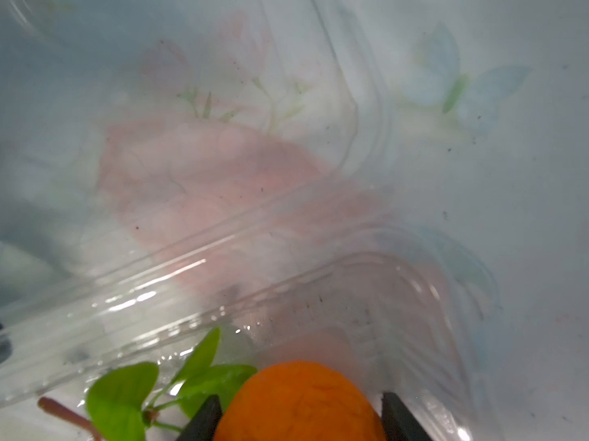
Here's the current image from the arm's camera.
### When adding a border on one side to centre the container at column 150, row 168, which side is left without a border, right or left?
right

### If the image were mistakenly rotated a full 360 degrees, which side of centre would the container at column 150, row 168 land on, right or left?
left

